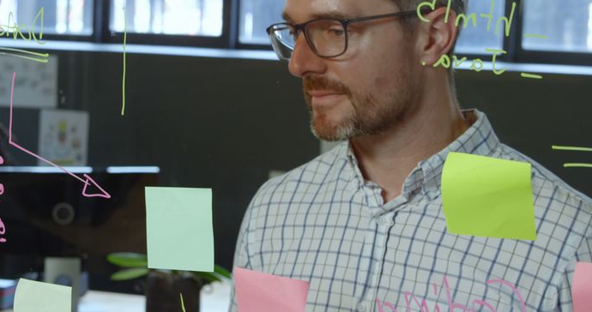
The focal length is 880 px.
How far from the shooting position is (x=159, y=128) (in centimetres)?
109

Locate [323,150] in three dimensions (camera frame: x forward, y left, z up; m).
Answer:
(1.14, -0.04, 0.01)

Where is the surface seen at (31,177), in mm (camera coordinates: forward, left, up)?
(1214, 369, -31)

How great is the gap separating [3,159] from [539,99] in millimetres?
665

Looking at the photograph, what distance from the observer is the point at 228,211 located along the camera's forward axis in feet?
3.46

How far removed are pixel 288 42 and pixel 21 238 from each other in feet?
3.27

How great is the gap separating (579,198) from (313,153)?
377mm

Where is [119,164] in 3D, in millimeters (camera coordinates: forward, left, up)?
(1144, 231, -11)

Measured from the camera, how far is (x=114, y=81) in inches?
41.4

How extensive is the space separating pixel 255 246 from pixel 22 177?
14.5 inches

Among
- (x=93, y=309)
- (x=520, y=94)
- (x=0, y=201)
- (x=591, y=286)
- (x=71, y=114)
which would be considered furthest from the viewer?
(x=93, y=309)

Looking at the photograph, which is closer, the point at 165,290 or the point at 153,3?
the point at 153,3

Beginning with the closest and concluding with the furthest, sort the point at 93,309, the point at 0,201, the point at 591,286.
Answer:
the point at 591,286 → the point at 0,201 → the point at 93,309

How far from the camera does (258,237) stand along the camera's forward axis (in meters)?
1.01

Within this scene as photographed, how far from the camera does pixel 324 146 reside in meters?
1.14

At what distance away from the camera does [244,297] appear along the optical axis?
0.89m

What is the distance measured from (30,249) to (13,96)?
729 millimetres

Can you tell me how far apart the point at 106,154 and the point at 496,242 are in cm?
56

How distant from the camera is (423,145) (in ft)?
3.00

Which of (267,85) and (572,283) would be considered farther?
(267,85)

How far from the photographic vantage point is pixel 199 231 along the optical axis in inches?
35.4

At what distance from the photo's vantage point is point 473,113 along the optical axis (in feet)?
3.11
